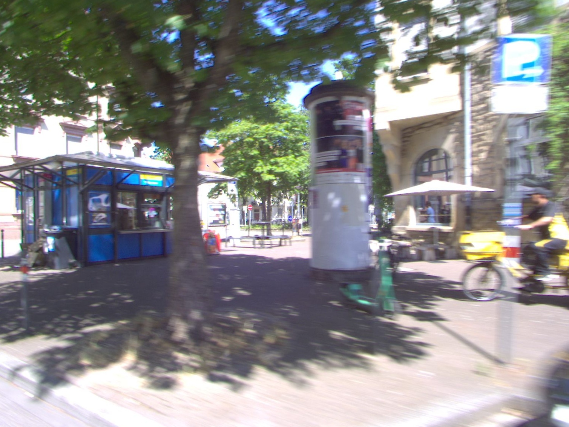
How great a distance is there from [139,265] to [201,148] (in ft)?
23.3

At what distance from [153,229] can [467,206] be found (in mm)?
9618

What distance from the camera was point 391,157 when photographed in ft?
43.2

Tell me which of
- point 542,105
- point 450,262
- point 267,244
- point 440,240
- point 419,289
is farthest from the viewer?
point 267,244

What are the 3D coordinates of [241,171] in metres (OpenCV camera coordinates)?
(-2.28, -2.18, 19.84)

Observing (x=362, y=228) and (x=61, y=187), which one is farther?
(x=61, y=187)

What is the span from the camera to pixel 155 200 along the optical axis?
12.4 metres

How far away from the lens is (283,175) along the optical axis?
20753 millimetres

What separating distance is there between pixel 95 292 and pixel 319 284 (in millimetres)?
4337

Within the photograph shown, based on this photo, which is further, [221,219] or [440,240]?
[221,219]

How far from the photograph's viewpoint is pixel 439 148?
39.2 ft

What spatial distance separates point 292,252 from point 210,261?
362 inches

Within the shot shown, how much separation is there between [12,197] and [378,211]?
24.2 meters

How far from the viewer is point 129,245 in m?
11.1

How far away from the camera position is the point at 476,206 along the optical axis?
418 inches

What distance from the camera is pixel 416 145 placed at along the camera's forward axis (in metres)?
12.9

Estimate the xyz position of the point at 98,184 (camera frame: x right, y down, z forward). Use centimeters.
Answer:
(-521, -79, 1037)

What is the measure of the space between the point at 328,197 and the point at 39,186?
8.45 meters

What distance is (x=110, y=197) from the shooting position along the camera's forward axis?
34.8ft

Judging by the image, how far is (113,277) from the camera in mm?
8393

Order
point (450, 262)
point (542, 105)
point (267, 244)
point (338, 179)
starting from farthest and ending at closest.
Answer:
point (267, 244) → point (450, 262) → point (338, 179) → point (542, 105)

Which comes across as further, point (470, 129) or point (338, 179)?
point (470, 129)

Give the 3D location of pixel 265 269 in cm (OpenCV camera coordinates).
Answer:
(-51, 142, 978)
